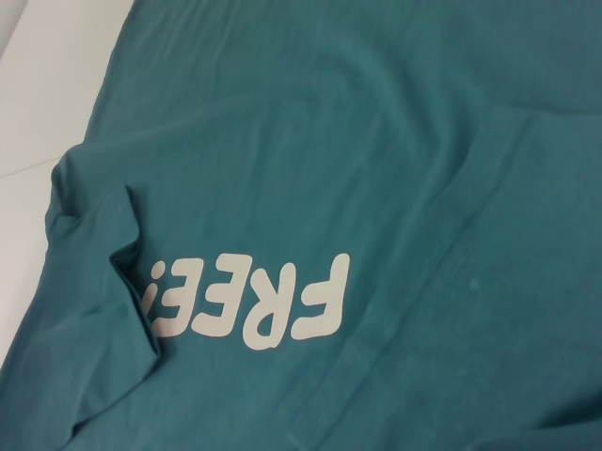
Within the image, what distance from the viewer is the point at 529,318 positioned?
0.230 meters

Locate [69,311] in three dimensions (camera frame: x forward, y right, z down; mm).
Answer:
(432, -178, 63)

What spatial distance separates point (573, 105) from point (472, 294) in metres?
0.099

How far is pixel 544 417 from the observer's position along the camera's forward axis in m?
0.210

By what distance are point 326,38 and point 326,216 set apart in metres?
0.149

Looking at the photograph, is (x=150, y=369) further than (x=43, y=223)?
No

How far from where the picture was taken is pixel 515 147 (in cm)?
27.0

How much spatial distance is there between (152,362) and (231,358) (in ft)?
0.198

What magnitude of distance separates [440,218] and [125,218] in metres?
0.265

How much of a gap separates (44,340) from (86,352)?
5.5cm

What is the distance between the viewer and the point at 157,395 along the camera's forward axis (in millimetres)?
342

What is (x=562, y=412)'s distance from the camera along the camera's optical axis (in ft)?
0.681

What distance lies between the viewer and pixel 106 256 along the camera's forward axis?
1.432 feet

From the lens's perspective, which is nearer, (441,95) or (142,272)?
(441,95)

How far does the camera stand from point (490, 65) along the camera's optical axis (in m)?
0.303

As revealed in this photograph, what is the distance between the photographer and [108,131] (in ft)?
1.764

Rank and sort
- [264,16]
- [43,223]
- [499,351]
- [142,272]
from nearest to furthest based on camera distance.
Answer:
1. [499,351]
2. [142,272]
3. [264,16]
4. [43,223]

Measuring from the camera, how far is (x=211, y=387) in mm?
319

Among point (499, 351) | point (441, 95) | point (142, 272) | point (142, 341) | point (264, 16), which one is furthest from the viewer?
point (264, 16)

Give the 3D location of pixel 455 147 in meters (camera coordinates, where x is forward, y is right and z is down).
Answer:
(0.291, 0.076, -0.041)

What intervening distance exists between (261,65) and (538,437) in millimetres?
327

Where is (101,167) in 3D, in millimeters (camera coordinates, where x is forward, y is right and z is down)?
(504, -180, -53)
